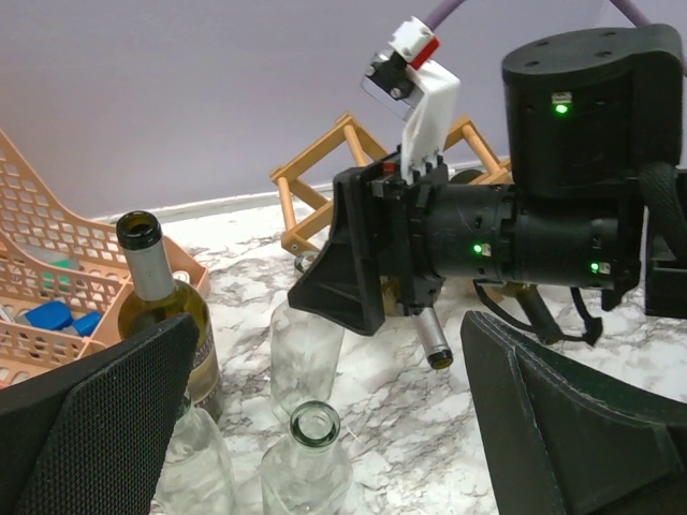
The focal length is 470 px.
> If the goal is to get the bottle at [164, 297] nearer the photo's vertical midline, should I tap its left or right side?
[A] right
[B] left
[B]
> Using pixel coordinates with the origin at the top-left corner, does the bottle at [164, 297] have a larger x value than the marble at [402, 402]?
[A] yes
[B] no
[B]
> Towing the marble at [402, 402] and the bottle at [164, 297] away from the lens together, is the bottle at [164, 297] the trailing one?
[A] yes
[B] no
[A]
